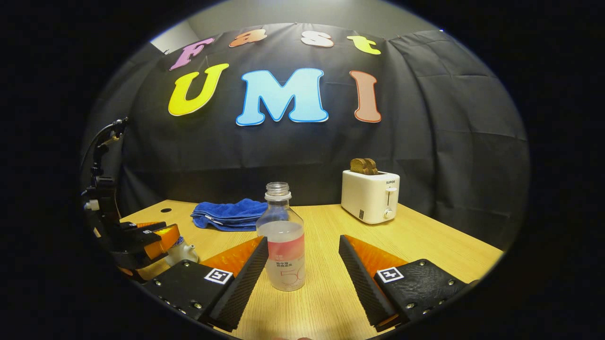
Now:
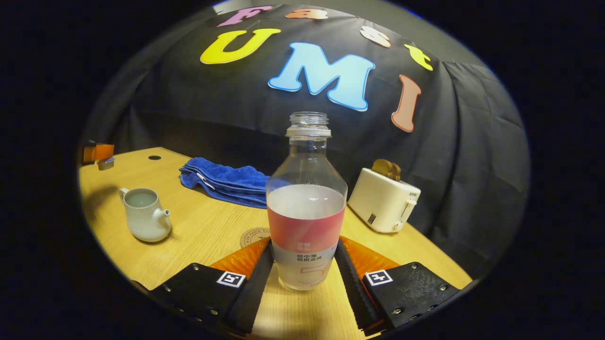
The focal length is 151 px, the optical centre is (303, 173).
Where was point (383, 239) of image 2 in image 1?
[378, 229]
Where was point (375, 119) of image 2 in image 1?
[340, 122]
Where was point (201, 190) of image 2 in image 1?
[213, 227]
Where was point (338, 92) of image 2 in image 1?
[298, 111]
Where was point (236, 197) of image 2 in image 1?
[240, 226]
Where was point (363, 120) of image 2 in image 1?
[329, 128]
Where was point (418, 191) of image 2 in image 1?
[396, 176]
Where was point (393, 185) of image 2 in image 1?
[368, 180]
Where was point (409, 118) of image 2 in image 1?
[373, 109]
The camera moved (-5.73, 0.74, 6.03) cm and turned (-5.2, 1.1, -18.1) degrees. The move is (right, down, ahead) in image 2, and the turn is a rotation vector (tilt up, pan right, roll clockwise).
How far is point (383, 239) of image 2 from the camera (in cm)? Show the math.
In image 1: (378, 229)
Lens distortion: too large to triangulate
Depth by eye ≈ 30.7 cm
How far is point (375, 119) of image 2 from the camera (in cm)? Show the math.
In image 1: (340, 122)
Lens distortion: too large to triangulate
Depth by eye ≈ 45.3 cm
